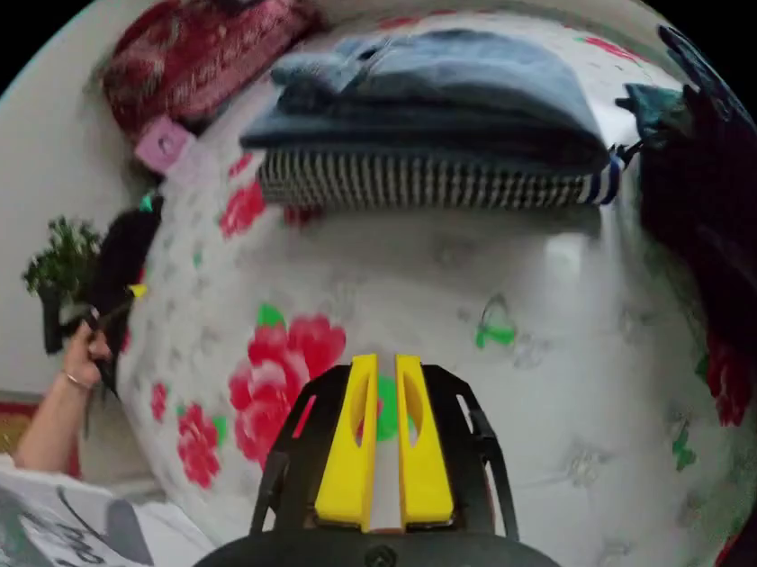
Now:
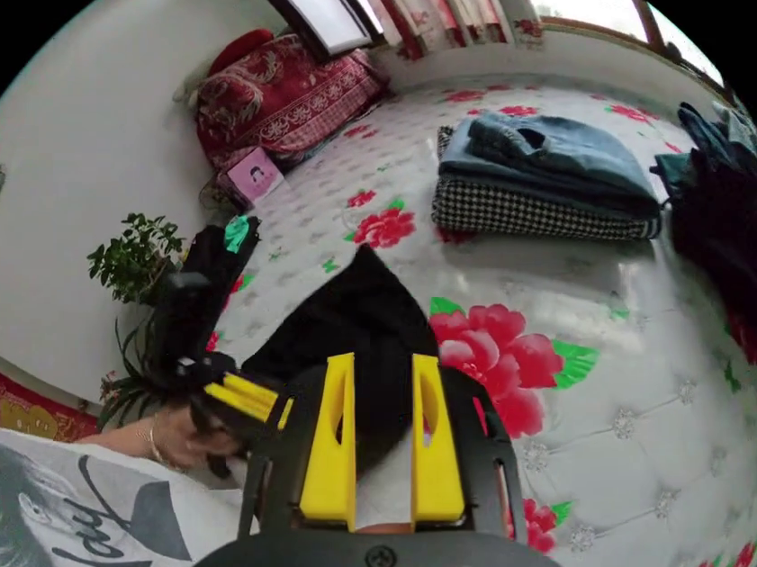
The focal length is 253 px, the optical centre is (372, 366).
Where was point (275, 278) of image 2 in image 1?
[163, 272]
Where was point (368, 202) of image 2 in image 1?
[242, 172]
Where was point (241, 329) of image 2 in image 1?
[143, 330]
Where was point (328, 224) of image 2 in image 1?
[207, 202]
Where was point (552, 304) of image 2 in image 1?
[386, 314]
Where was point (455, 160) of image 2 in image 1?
[259, 130]
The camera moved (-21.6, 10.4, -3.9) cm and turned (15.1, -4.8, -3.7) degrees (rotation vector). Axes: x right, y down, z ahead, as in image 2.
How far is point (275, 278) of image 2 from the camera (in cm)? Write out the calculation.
In image 1: (163, 272)
Lens distortion: too large to triangulate
Depth ≈ 61.8 cm
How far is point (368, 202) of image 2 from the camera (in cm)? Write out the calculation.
In image 1: (242, 172)
Lens distortion: too large to triangulate
Depth ≈ 59.0 cm
